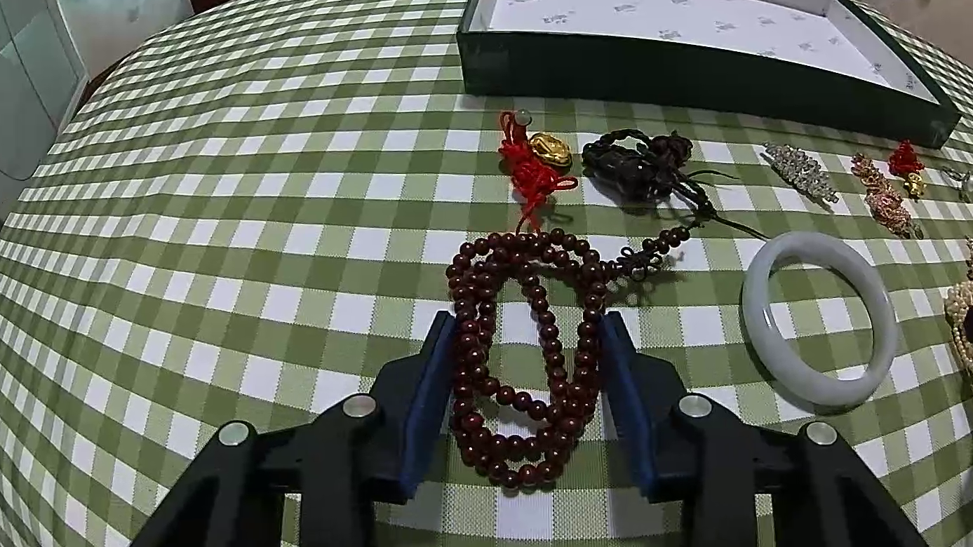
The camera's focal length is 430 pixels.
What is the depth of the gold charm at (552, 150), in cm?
17.9
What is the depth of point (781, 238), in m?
0.143
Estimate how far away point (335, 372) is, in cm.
11.8
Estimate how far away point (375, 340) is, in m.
0.126
